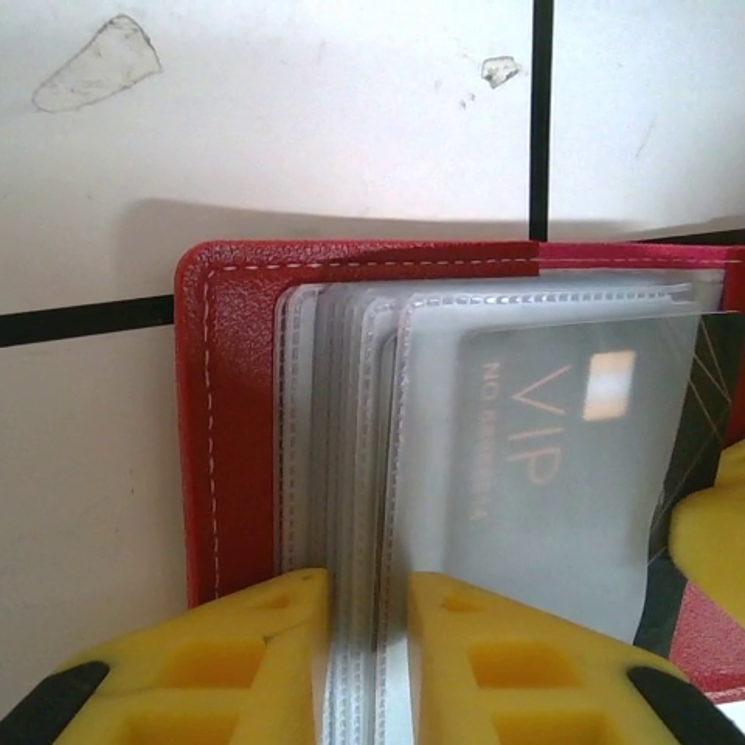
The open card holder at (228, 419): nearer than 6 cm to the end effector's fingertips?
yes
